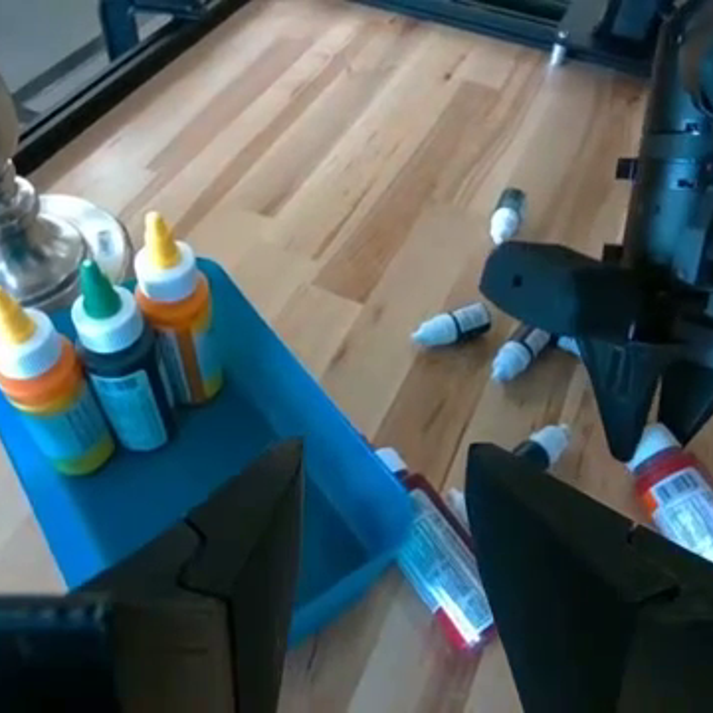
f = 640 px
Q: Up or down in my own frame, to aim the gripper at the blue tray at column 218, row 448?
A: In the end effector's frame, pointing straight at the blue tray at column 218, row 448 requires the gripper to move down.
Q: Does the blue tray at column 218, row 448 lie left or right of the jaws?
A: With respect to the fingers, the blue tray is located on the left.
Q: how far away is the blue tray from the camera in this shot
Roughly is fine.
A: The blue tray has a depth from the camera of 32 centimetres.
